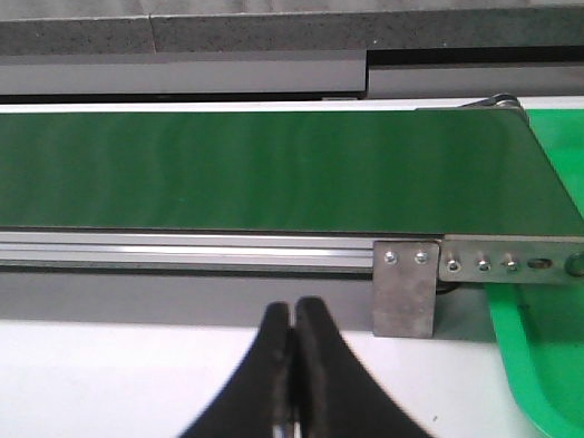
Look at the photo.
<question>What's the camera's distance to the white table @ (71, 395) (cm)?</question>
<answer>I'd estimate 30.6 cm.</answer>
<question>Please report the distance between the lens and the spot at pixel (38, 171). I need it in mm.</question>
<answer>Roughly 364 mm from the viewpoint.</answer>
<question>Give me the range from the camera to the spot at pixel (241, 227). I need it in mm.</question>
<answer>Roughly 298 mm from the viewpoint.</answer>
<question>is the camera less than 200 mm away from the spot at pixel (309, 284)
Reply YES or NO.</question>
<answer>NO</answer>
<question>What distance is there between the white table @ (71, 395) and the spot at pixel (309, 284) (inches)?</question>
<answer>I'd say 6.1 in.</answer>
